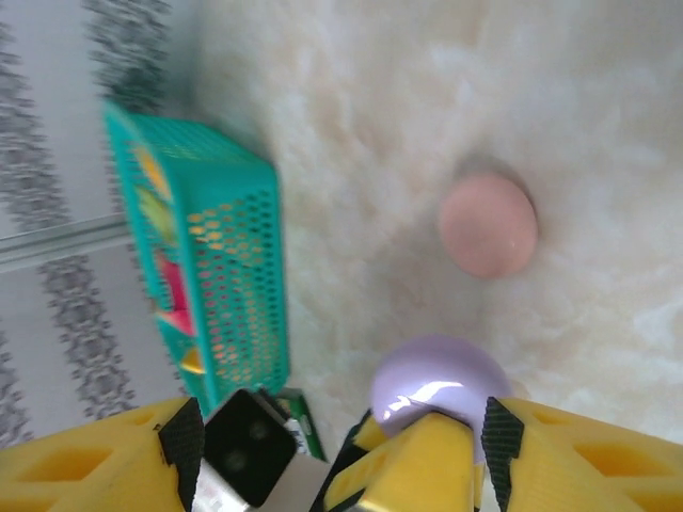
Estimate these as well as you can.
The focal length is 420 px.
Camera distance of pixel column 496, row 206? 178 mm.
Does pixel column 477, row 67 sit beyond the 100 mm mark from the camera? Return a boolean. True
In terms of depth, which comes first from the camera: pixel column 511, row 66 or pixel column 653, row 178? Pixel column 653, row 178.
